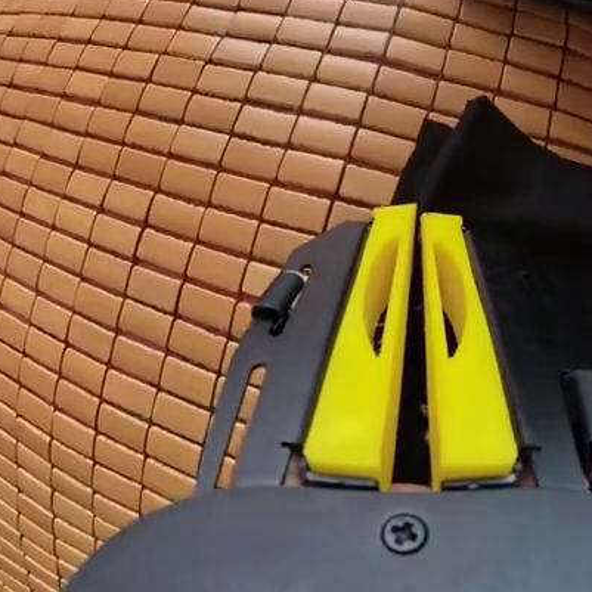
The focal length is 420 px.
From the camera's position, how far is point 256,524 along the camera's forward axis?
0.057 metres

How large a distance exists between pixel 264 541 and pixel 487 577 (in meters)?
0.030

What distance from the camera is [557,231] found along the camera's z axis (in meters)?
0.200

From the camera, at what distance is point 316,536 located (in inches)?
2.13

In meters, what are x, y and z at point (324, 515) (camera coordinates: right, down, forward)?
(0.002, 0.031, 0.056)

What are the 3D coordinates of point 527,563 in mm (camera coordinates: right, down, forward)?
(27, 37, 44)

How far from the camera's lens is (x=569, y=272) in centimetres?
20.9

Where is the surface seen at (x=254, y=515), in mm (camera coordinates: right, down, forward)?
(-7, 32, 58)

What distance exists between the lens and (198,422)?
26.0cm

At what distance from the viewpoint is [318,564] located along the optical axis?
51 mm

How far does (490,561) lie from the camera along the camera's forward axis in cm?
4.6

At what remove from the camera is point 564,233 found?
0.200 m

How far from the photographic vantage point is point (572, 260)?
0.208m
